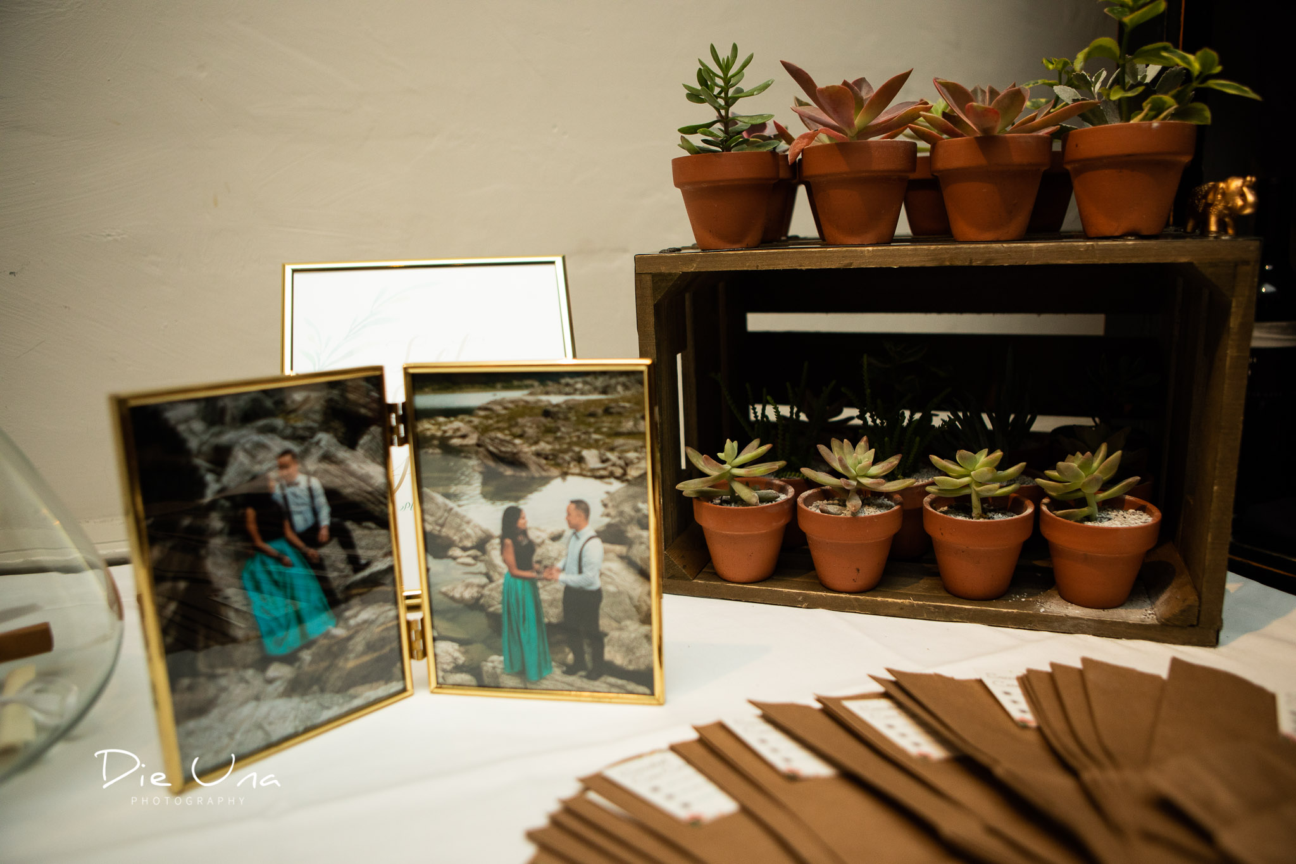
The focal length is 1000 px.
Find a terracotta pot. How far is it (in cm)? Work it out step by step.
Location: (1127, 174)
Edges: (1080, 212), (1193, 123)
Apparent span = √((1193 − 1080)² + (212 − 123)²) = 144 px
True span ≈ 8.9 cm
Depth = focal length × true span / apparent span = 1000 × 8.9 / 144 = 61.8 cm
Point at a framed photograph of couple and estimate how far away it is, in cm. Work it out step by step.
Location: (264, 561)
Edges: (261, 756), (268, 378)
Apparent span = √((268 − 261)² + (756 − 378)²) = 378 px
True span ≈ 19.5 cm
Depth = focal length × true span / apparent span = 1000 × 19.5 / 378 = 51.6 cm
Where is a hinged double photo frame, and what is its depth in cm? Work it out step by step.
Location: (332, 544)
Edges: (138, 583), (659, 506)
Apparent span = √((659 − 138)² + (583 − 506)²) = 527 px
True span ≈ 28.9 cm
Depth = focal length × true span / apparent span = 1000 × 28.9 / 527 = 54.8 cm
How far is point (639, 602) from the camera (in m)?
0.559
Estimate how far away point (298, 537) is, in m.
0.532
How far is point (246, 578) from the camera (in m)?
0.516
